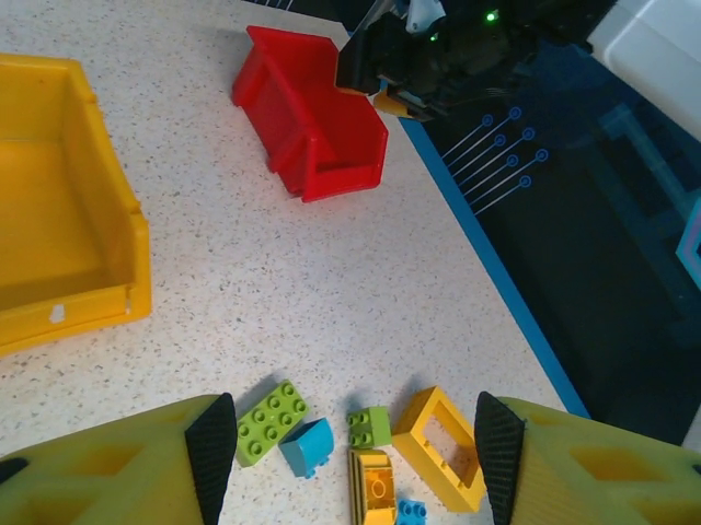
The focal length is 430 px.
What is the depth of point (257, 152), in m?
0.465
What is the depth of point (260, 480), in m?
0.317
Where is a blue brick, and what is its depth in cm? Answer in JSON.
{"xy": [308, 446], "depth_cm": 32.0}
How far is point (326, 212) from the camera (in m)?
0.485
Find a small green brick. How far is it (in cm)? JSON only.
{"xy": [369, 424], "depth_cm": 35.9}
